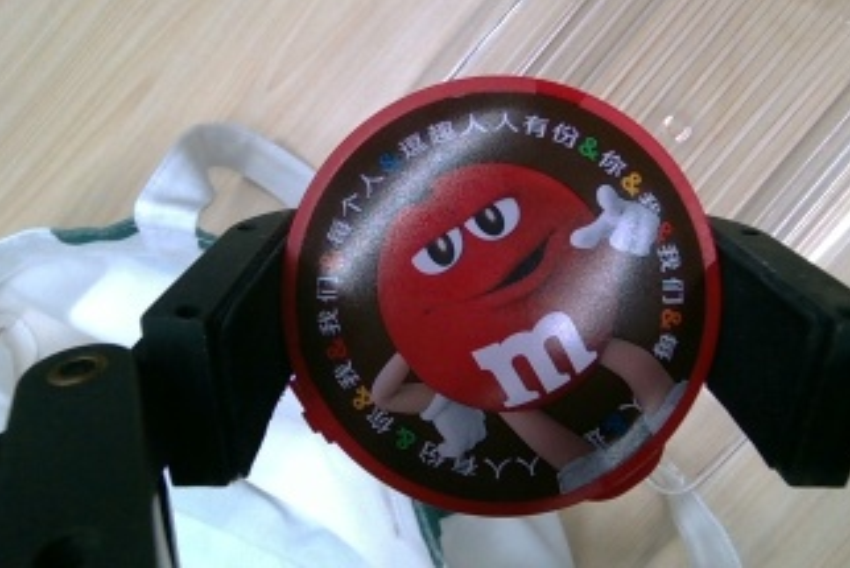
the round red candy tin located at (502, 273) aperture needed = 0.058 m
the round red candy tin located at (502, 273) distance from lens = 0.072 m
